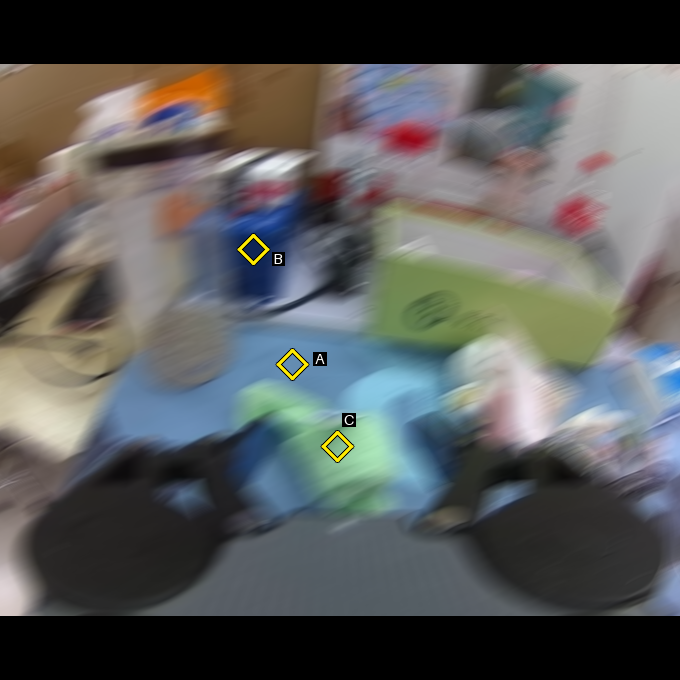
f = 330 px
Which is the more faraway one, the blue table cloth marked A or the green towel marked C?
blue table cloth
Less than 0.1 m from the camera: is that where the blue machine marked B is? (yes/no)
no
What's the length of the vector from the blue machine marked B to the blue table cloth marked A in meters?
0.116
